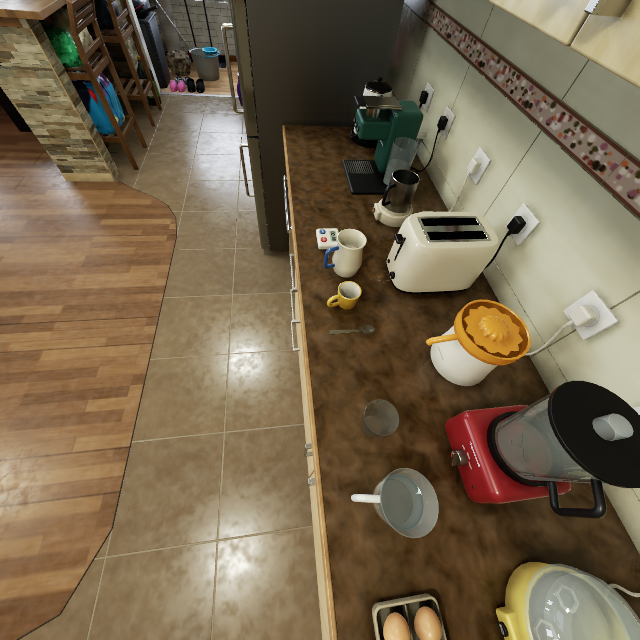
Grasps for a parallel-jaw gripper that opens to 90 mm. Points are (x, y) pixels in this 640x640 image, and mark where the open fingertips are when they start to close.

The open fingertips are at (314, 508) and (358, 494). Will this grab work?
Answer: No

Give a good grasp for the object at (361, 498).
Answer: [[364, 488], [366, 509]]

